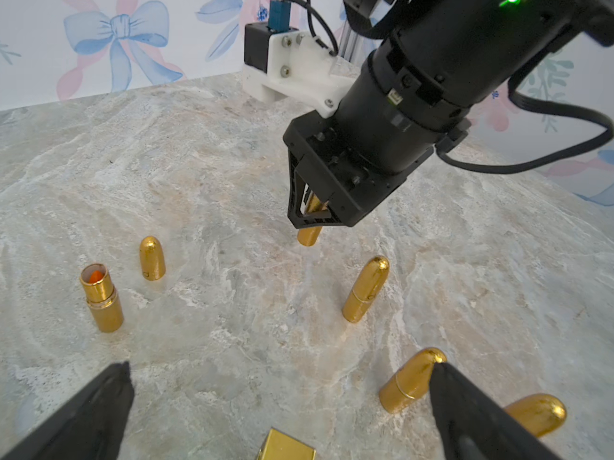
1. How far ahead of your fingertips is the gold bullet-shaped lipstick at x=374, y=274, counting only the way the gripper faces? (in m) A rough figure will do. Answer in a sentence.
Moving straight along its axis, the tool tip reaches the level of the gold bullet-shaped lipstick at x=374, y=274 after 0.13 metres.
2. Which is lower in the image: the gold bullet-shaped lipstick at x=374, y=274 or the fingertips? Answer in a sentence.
In the image, the fingertips appear lower than the gold bullet-shaped lipstick at x=374, y=274.
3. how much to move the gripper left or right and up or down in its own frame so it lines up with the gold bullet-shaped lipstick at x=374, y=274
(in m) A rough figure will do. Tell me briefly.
Move 0.07 metres to the right and 0.07 metres down.
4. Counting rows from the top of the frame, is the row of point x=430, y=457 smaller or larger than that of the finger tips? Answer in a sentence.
The row number is larger for point x=430, y=457.
